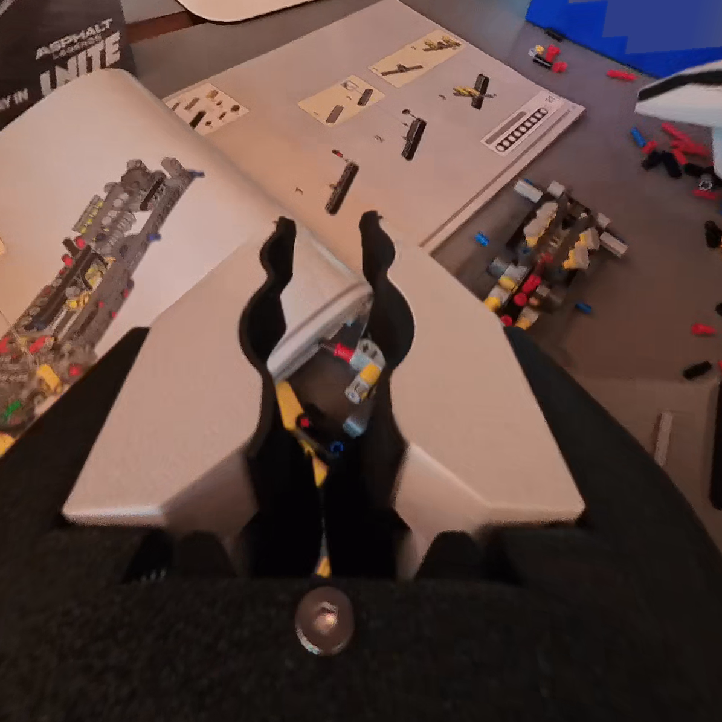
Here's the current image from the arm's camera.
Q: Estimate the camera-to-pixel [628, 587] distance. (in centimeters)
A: The depth is 6.3 cm.
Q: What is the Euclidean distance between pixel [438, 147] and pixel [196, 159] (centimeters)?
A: Around 16.3 cm.
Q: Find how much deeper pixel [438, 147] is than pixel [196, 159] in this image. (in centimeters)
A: Around 8.0 cm, I think.
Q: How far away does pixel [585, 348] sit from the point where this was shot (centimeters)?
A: Around 26.5 cm.
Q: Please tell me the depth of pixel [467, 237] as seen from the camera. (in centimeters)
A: Close to 28.2 cm.
